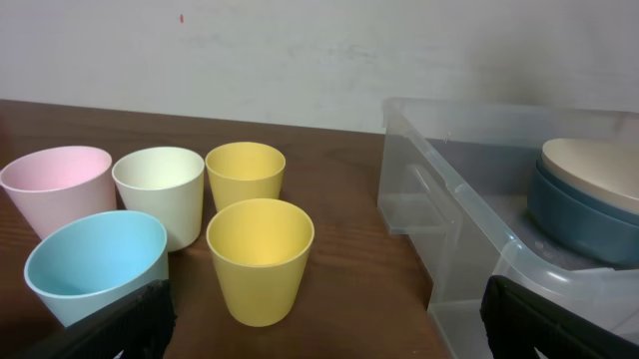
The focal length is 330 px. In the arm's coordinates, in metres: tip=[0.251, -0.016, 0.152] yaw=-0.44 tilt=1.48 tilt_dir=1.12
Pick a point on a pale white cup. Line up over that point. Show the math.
Pale white cup: at (158, 173)
Where the gripper would land: below the image
Error right in the image: about -0.151 m
Error up in the image: about 0.216 m
Image right, in the arm's axes = (cos(yaw), sin(yaw)) = (cos(-0.44), sin(-0.44)) = (0.905, -0.426)
Image up, in the arm's axes = (-sin(yaw), cos(yaw)) = (0.426, 0.905)
Move = error right * image right + error up * image up = -0.151 * (0.905, -0.426) + 0.216 * (0.426, 0.905) = (-0.045, 0.260) m
Goal = tip + move = (0.251, -0.016) + (-0.045, 0.260) = (0.206, 0.244) m
Distance to move = sqrt((-0.045)^2 + 0.260^2) = 0.264 m
Lined up before moving (within 0.02 m)? 0.264 >= 0.02, so no
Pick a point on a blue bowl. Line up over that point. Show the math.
Blue bowl: at (600, 235)
Where the gripper would land: below the image
Error right in the image: about 0.308 m
Error up in the image: about 0.191 m
Image right, in the arm's axes = (cos(yaw), sin(yaw)) = (cos(-0.44), sin(-0.44)) = (0.905, -0.426)
Image up, in the arm's axes = (-sin(yaw), cos(yaw)) = (0.426, 0.905)
Move = error right * image right + error up * image up = 0.308 * (0.905, -0.426) + 0.191 * (0.426, 0.905) = (0.360, 0.042) m
Goal = tip + move = (0.251, -0.016) + (0.360, 0.042) = (0.611, 0.026) m
Distance to move = sqrt(0.360^2 + 0.042^2) = 0.362 m
Lined up before moving (within 0.02 m)? 0.362 >= 0.02, so no
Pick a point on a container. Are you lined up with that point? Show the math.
Container: at (462, 148)
Where the gripper would land: below the image
Error right in the image: about 0.190 m
Error up in the image: about 0.306 m
Image right, in the arm's axes = (cos(yaw), sin(yaw)) = (cos(-0.44), sin(-0.44)) = (0.905, -0.426)
Image up, in the arm's axes = (-sin(yaw), cos(yaw)) = (0.426, 0.905)
Move = error right * image right + error up * image up = 0.190 * (0.905, -0.426) + 0.306 * (0.426, 0.905) = (0.302, 0.196) m
Goal = tip + move = (0.251, -0.016) + (0.302, 0.196) = (0.553, 0.180) m
Distance to move = sqrt(0.302^2 + 0.196^2) = 0.360 m
Lined up (within 0.02 m)? 0.360 >= 0.02, so no
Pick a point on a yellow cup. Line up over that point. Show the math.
Yellow cup: at (261, 230)
Where the gripper would land: below the image
Error right in the image: about -0.037 m
Error up in the image: about 0.146 m
Image right, in the arm's axes = (cos(yaw), sin(yaw)) = (cos(-0.44), sin(-0.44)) = (0.905, -0.426)
Image up, in the arm's axes = (-sin(yaw), cos(yaw)) = (0.426, 0.905)
Move = error right * image right + error up * image up = -0.037 * (0.905, -0.426) + 0.146 * (0.426, 0.905) = (0.029, 0.148) m
Goal = tip + move = (0.251, -0.016) + (0.029, 0.148) = (0.280, 0.132) m
Distance to move = sqrt(0.029^2 + 0.148^2) = 0.151 m
Lined up before moving (within 0.02 m)? 0.151 >= 0.02, so no
